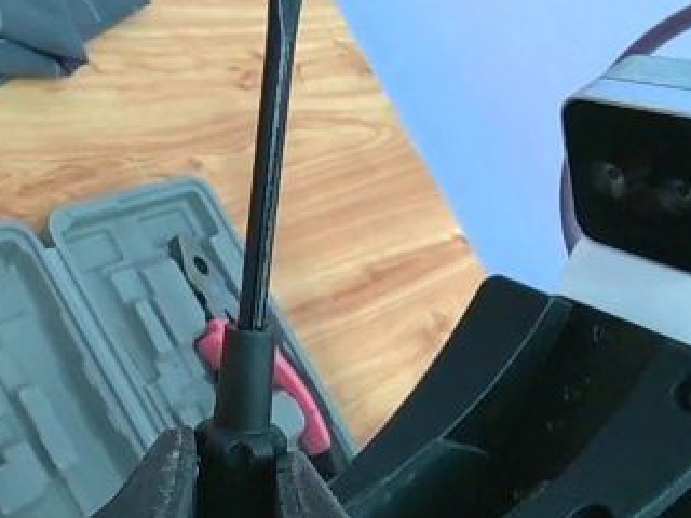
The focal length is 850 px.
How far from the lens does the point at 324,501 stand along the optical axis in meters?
0.110

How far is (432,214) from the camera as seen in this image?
0.717 m

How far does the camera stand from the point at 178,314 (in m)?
0.440

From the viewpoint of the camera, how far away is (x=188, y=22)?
59.7cm

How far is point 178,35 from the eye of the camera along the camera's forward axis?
1.911ft

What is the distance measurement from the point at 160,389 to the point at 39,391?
0.070 m

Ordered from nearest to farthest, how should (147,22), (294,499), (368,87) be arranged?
1. (294,499)
2. (147,22)
3. (368,87)

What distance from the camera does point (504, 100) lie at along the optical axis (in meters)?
0.754

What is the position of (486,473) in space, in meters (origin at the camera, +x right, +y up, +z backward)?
(0.033, -0.050, -0.197)

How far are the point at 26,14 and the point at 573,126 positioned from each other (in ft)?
1.089

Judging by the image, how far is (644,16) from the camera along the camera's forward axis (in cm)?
68.7

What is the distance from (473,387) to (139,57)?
417 millimetres

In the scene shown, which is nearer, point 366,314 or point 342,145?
point 366,314

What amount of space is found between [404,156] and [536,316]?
0.538 meters

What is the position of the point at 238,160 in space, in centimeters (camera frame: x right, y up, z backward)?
(-7.2, 6.4, -56.8)

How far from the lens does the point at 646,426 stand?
0.169 m

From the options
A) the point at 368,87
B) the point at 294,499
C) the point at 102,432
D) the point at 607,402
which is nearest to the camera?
the point at 294,499

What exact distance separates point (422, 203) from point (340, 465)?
0.973ft

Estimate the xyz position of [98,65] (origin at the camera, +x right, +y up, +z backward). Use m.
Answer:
(-0.151, 0.117, -0.513)

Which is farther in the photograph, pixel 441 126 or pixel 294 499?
pixel 441 126

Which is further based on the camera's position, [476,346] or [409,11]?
[409,11]

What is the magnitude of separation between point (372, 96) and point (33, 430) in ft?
1.525

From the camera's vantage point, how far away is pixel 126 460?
382 mm
